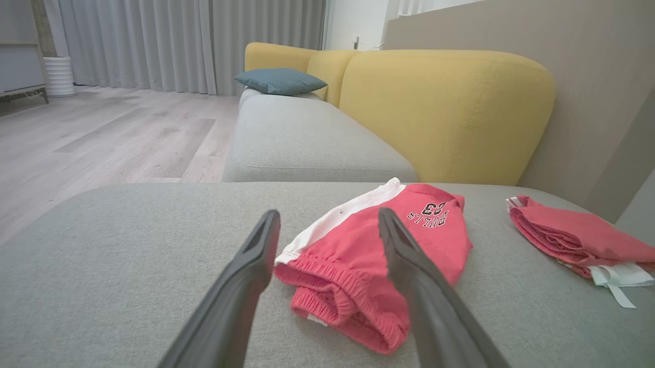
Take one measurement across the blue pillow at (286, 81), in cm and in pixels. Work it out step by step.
Real span ~ 59.9 cm
Edges: (239, 81), (324, 81)
Apparent span = 324 - 239 = 85 px
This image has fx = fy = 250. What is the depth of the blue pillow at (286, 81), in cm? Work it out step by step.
Distance = focal length * real span / apparent span = 250 * 59.9 / 85 = 176.2 cm
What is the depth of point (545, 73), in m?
0.647
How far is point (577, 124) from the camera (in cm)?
65.5
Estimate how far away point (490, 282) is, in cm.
29.0
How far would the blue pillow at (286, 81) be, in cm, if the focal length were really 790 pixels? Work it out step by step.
Distance = focal length * real span / apparent span = 790 * 59.9 / 85 = 556.7 cm
